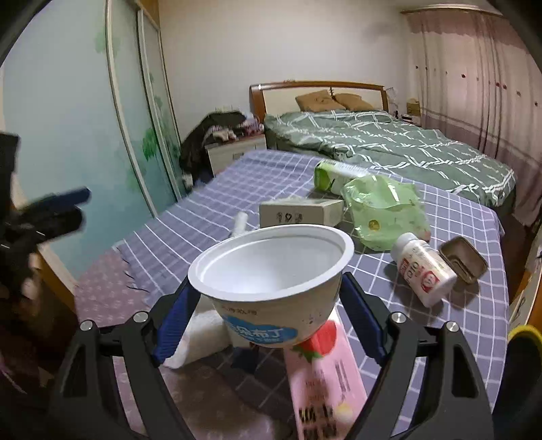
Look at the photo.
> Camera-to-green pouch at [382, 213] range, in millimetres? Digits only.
251
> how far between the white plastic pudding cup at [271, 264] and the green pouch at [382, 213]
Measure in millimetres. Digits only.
193
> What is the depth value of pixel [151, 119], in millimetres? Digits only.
1264
